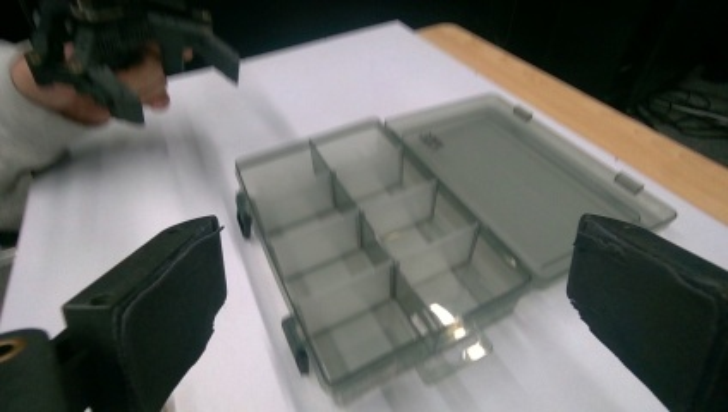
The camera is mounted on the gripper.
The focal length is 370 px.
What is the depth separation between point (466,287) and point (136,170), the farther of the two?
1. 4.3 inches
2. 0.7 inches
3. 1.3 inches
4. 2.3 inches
1
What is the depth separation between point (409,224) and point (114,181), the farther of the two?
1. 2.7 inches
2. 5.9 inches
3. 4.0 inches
1
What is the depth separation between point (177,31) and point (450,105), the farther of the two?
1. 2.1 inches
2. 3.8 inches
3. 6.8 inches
2
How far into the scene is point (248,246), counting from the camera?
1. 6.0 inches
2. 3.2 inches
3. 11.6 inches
3
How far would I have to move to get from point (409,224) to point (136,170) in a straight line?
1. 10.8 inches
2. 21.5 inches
1
